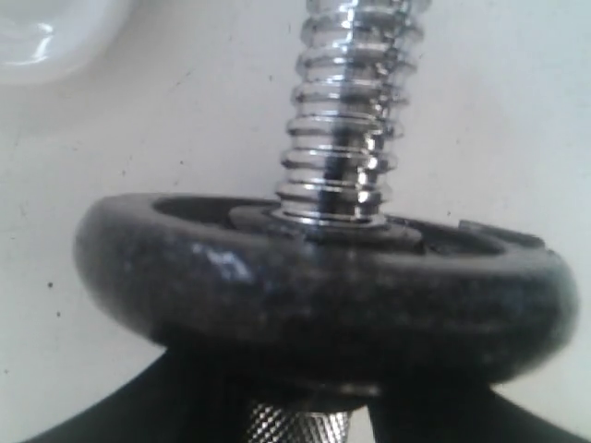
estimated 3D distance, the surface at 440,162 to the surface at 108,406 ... 127 mm
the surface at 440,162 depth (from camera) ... 157 mm
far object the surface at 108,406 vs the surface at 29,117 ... The surface at 29,117
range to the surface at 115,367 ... 151 mm
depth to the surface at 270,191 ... 146 mm
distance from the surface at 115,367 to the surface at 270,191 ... 77 mm
